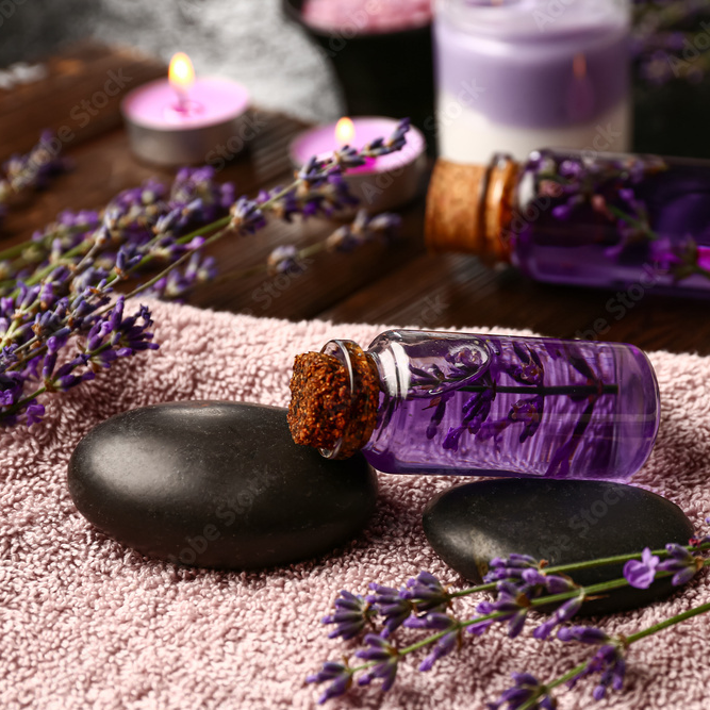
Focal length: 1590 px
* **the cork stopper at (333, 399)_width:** 2.3 centimeters
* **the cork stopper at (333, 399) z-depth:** 31.0 centimeters
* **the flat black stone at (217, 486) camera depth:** 31.9 centimeters
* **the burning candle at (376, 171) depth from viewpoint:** 46.0 centimeters
